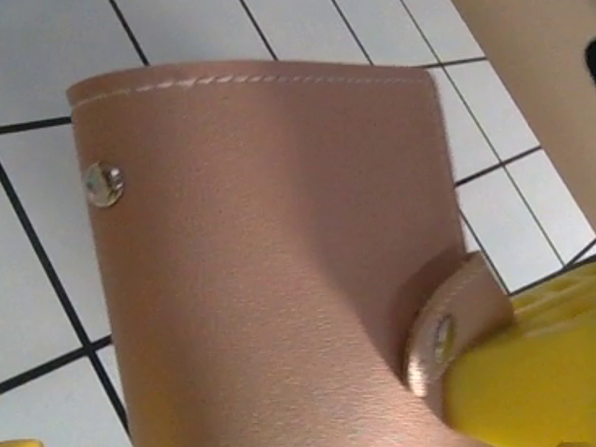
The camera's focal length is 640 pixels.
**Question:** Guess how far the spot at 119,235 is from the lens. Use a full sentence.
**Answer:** Relative to the camera, the spot at 119,235 sits at a depth of 0.099 m.

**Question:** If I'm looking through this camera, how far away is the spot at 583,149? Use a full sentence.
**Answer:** The distance from the camera to the spot at 583,149 is 0.636 m.

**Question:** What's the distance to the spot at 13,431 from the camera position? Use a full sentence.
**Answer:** Measured from the camera, the spot at 13,431 is 0.218 m away.

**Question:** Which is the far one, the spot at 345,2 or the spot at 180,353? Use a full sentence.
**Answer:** Looking at the spot at 345,2 and the spot at 180,353, the one further back is the spot at 345,2.

